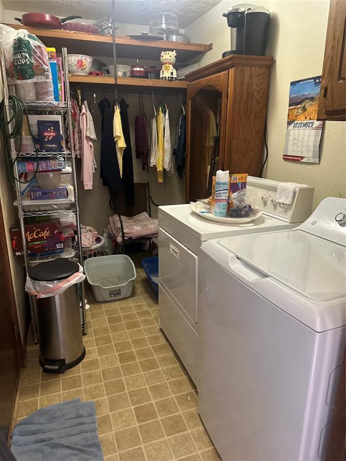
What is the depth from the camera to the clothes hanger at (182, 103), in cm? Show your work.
Edge pixels: (181, 92), (182, 113)
Real size across the view ~ 23.0 cm
Size in the image = sqrt((182 - 181)**2 + (113 - 92)**2) = 21 px
Focal length ~ 320 px
Depth = focal length * real size / size in the image = 320 * 23.0 / 21 = 350.5 cm
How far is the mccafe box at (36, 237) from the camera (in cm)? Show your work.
Edge pixels: (11, 243), (62, 233)
Real size across the view ~ 33.7 cm
Size in the image = sqrt((62 - 11)**2 + (243 - 233)**2) = 52 px
Depth = focal length * real size / size in the image = 320 * 33.7 / 52 = 207.4 cm
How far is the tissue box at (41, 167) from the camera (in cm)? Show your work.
Edge pixels: (17, 167), (65, 164)
Real size across the view ~ 29.3 cm
Size in the image = sqrt((65 - 17)**2 + (167 - 164)**2) = 48 px
Depth = focal length * real size / size in the image = 320 * 29.3 / 48 = 195.3 cm
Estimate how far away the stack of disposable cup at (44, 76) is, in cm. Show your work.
Edge pixels: (39, 44), (45, 102)
Real size across the view ~ 33.2 cm
Size in the image = sqrt((45 - 39)**2 + (102 - 44)**2) = 58 px
Depth = focal length * real size / size in the image = 320 * 33.2 / 58 = 183.2 cm
